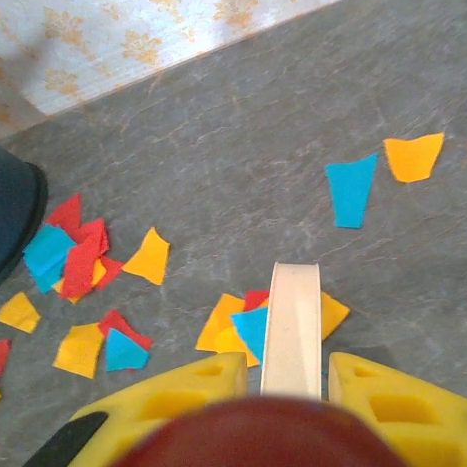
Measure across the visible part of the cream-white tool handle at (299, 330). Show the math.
Physical size ~ 2.2 cm
Opposite edges: (266, 328), (320, 332)
Size in pixels = sqrt((320 - 266)**2 + (332 - 328)**2) = 54 px
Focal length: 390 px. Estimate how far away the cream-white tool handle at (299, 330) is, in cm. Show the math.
Distance from the camera = focal length * physical size / size in pixels = 390 * 2.2 / 54 = 15.9 cm
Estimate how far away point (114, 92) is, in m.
0.57
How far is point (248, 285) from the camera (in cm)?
33.3
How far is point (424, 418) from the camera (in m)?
0.07
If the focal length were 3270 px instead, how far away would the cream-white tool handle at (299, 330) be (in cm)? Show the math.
Distance from the camera = focal length * physical size / size in pixels = 3270 * 2.2 / 54 = 133.2 cm
